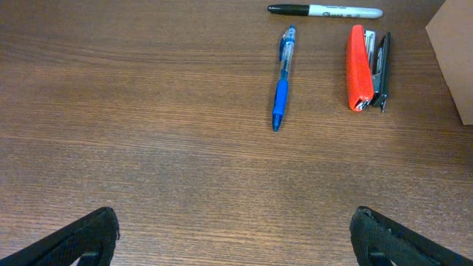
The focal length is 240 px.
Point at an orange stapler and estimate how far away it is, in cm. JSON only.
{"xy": [366, 72], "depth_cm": 22.7}
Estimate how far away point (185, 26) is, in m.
0.304
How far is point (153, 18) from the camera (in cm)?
31.5
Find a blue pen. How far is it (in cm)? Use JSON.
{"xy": [286, 45], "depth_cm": 26.7}
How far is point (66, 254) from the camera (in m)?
0.068
